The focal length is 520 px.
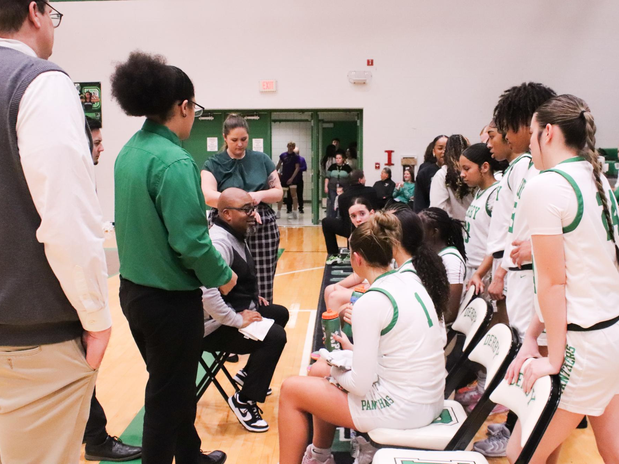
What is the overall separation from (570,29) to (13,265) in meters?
10.1

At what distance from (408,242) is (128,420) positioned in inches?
73.2

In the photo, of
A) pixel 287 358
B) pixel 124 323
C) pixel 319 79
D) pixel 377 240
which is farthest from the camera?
pixel 319 79

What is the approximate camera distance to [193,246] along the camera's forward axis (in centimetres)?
171

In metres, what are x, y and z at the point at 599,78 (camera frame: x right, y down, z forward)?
(5.18, -2.75, 9.08)

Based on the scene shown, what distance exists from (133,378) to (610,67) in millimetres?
9460

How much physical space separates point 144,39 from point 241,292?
8.46 m

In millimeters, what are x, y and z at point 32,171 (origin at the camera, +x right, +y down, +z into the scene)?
(-603, -131, 1141)

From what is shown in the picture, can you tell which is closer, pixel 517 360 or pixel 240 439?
pixel 517 360

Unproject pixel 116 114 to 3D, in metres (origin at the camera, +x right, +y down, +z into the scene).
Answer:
(-3.75, -2.28, 10.10)

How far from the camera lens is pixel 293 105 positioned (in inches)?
383

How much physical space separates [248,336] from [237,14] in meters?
8.32

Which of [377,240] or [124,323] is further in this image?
[124,323]

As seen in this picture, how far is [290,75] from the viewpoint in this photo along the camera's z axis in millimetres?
9592

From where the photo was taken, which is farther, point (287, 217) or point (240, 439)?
point (287, 217)

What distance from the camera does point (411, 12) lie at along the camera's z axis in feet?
30.4

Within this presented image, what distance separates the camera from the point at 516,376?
1609 millimetres

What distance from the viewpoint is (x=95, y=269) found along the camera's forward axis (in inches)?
47.5

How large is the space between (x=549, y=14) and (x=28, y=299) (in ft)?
32.9

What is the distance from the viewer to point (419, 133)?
376 inches

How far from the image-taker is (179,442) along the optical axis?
2094 millimetres

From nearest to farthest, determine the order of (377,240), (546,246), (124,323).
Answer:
(546,246) < (377,240) < (124,323)

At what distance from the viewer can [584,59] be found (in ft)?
29.7
